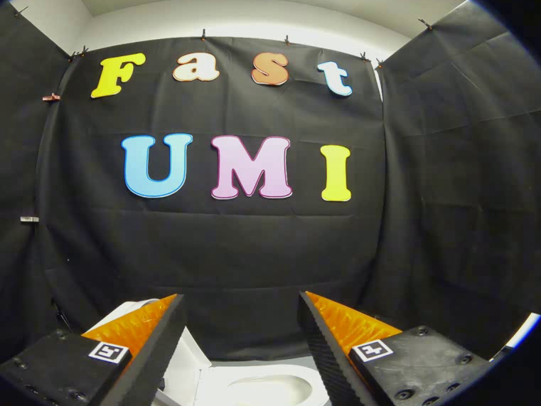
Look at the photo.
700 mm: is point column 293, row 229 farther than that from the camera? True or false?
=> true
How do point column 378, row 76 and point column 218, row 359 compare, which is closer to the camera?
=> That's point column 218, row 359.
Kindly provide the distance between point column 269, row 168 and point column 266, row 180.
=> My estimate is 66 mm.
